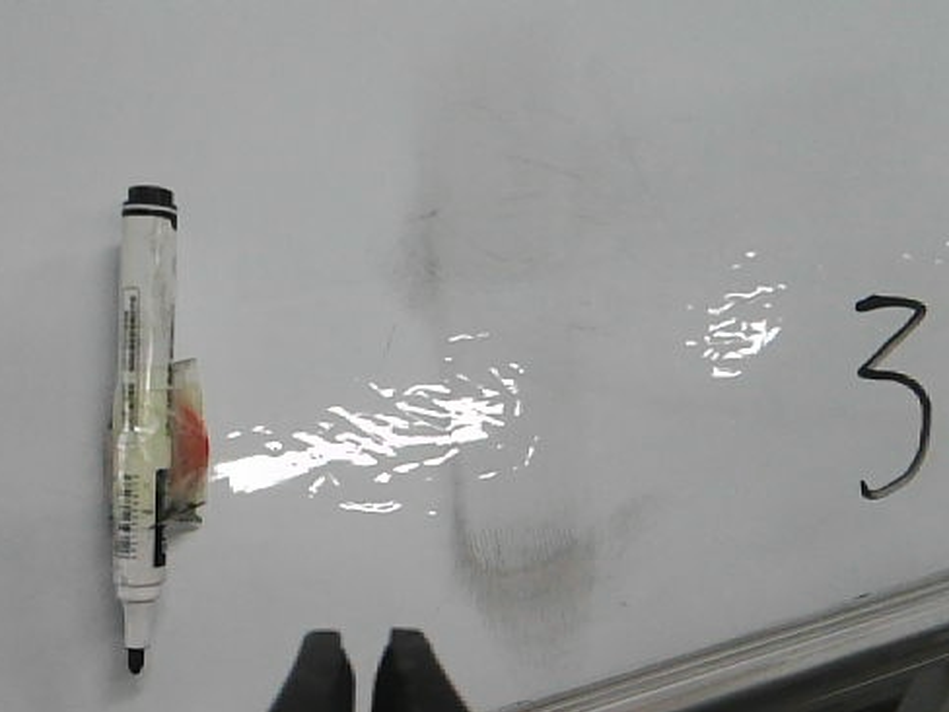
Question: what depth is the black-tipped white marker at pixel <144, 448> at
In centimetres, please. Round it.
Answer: The depth is 27 centimetres.

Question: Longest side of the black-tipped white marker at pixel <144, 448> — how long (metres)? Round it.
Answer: 0.14 metres.

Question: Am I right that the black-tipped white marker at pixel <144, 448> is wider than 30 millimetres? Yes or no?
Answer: No

